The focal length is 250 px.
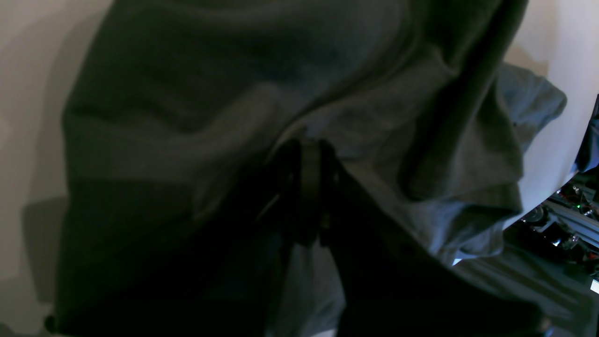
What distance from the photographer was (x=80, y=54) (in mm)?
79

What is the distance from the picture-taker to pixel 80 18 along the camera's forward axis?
0.08 meters
